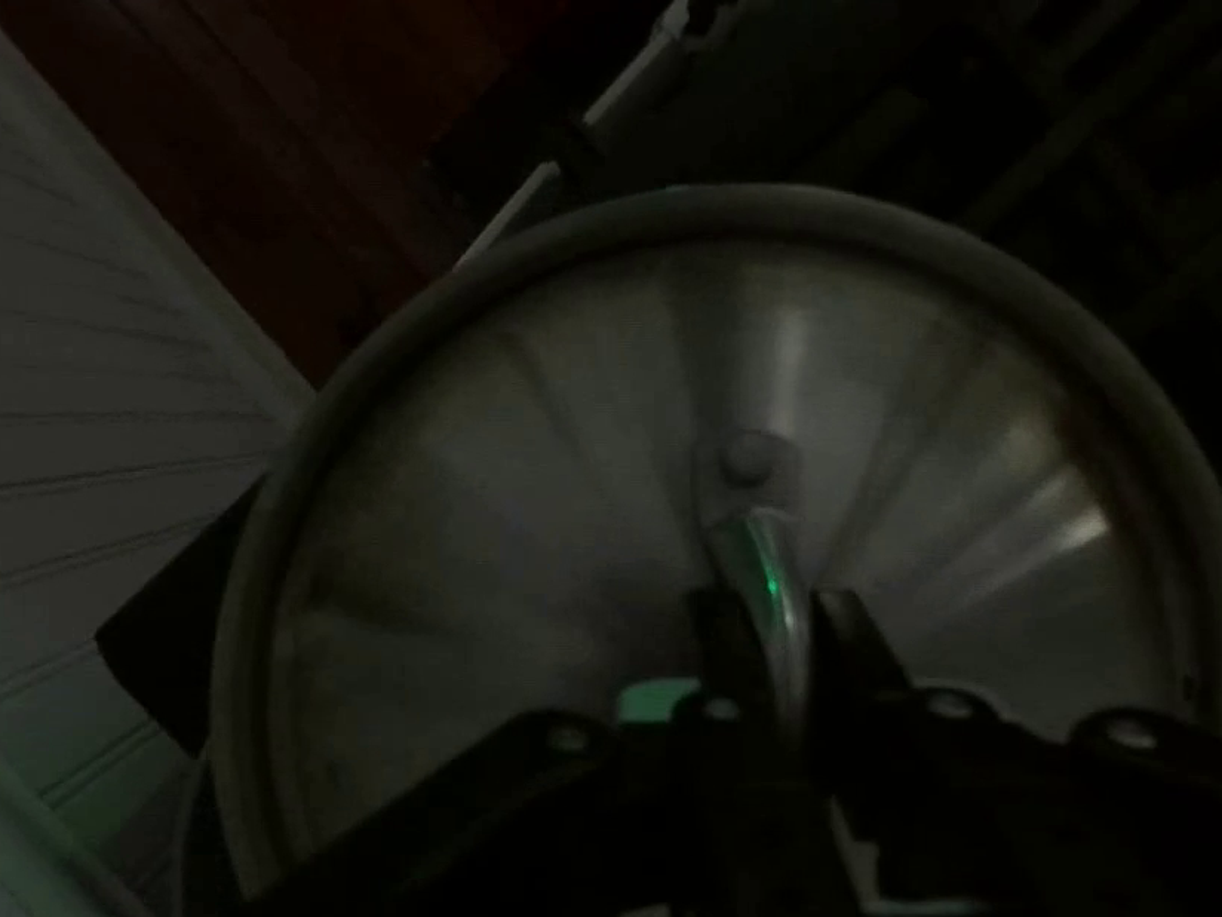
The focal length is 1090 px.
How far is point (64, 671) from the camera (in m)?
0.45
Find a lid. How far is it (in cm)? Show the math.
Location: (512, 462)
Edges: (232, 574), (1190, 434)
Apparent span = √((1190 − 232)² + (574 − 434)²) = 968 px
Real span ≈ 16.8 cm
Distance = focal length × real span ÷ apparent span = 1090 × 16.8 ÷ 968 = 18.9 cm
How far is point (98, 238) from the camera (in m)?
1.02
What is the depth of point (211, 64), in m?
1.29
